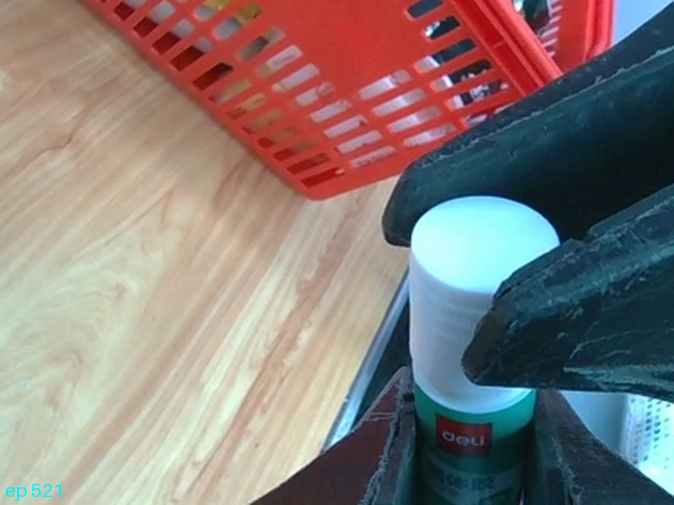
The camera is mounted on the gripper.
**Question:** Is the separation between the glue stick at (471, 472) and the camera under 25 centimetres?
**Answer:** yes

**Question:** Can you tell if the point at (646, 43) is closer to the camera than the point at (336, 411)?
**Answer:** yes

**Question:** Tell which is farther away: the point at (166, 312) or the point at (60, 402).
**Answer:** the point at (166, 312)

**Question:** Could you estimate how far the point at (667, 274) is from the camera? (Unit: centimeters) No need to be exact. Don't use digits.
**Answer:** eight centimetres

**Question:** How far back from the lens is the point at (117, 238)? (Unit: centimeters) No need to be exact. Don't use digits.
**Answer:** forty-six centimetres

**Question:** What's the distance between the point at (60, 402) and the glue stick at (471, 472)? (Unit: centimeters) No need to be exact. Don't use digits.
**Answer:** thirty-three centimetres

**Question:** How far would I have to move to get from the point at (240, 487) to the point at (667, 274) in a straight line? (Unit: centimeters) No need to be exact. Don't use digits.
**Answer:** forty-one centimetres

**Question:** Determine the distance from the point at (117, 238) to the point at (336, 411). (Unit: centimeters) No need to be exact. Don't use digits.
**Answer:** nineteen centimetres

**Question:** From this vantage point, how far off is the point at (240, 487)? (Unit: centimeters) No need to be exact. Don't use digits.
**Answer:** forty-five centimetres

